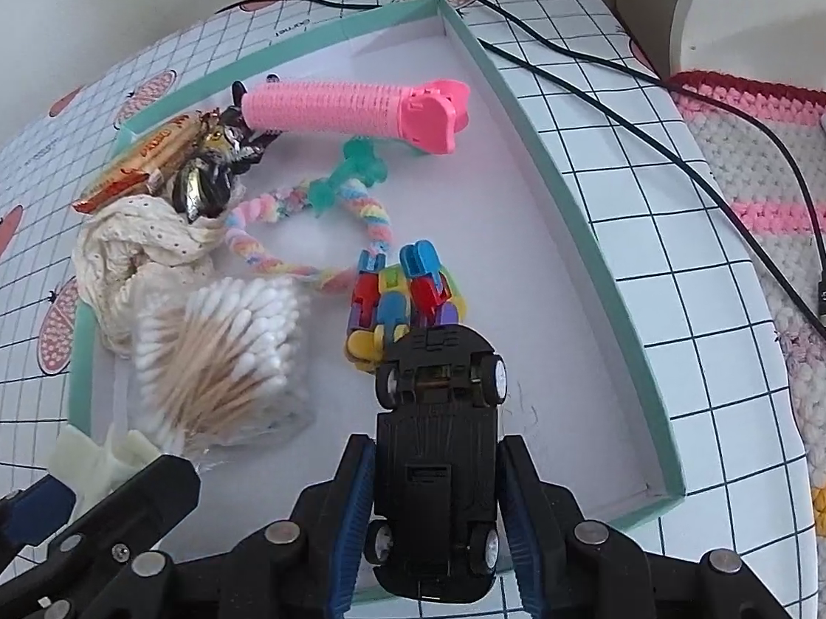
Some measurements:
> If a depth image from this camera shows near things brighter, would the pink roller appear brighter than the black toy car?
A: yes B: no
B
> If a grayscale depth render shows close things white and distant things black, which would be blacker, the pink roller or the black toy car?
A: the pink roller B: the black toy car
A
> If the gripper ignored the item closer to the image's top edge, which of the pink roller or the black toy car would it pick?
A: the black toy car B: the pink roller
A
